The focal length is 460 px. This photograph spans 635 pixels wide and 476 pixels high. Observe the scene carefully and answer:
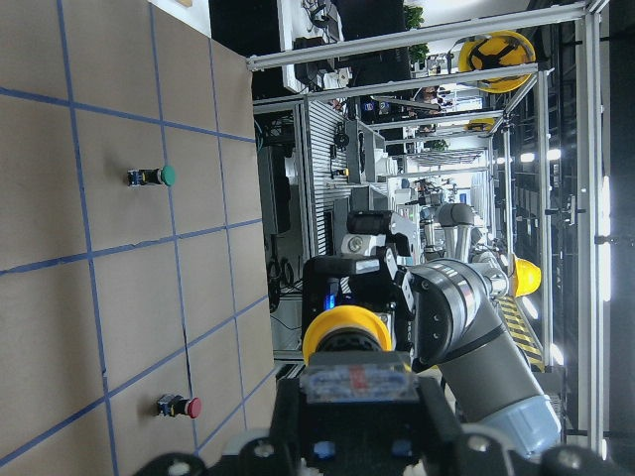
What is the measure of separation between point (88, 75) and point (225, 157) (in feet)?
1.580

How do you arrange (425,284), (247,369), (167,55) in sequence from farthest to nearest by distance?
(247,369)
(167,55)
(425,284)

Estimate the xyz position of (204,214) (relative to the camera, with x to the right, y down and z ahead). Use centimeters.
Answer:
(-27.7, -6.0, 110.5)

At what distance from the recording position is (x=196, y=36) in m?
1.100

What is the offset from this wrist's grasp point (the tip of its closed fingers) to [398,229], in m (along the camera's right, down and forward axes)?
(0.033, -0.063, 0.107)

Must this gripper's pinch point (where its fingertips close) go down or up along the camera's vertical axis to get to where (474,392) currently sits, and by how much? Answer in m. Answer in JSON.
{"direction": "down", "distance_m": 0.080}

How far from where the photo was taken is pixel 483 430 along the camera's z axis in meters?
0.122

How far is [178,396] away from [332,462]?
879mm

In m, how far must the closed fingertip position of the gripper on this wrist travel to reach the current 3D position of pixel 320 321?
0.049

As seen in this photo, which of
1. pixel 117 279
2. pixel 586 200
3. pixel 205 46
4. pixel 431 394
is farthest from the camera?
pixel 586 200

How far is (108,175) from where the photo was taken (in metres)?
0.796

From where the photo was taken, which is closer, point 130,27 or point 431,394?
point 431,394

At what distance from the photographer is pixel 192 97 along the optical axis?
1.069 meters

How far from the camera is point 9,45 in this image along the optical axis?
620 mm

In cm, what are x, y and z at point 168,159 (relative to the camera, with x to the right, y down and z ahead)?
(-32.0, -17.0, 96.8)

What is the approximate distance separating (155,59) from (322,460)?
969mm

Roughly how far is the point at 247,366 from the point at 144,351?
0.473 meters

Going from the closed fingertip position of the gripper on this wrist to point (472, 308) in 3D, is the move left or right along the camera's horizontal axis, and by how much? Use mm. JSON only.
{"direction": "right", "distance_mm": 115}

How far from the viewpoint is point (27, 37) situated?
648 millimetres

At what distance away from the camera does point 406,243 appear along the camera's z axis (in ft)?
0.937

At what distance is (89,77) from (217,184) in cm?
44.6

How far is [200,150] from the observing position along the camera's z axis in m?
1.095

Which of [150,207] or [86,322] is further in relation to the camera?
[150,207]

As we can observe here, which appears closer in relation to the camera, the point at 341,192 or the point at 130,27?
the point at 130,27

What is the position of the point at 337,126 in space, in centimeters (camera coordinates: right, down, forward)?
(9.7, -62.8, 254.8)

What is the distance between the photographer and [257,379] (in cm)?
136.6

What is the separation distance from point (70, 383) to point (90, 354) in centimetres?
5.4
